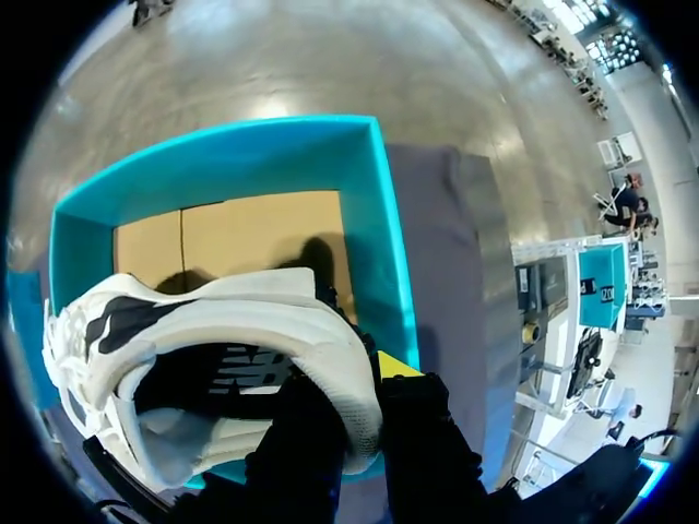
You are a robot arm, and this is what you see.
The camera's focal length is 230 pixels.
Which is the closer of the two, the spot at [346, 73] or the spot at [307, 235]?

The spot at [307, 235].

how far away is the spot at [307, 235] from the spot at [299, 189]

6 centimeters.

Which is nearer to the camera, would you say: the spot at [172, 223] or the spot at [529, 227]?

The spot at [172, 223].

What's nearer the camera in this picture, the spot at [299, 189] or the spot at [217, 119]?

The spot at [299, 189].

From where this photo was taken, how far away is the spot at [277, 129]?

13 centimeters.

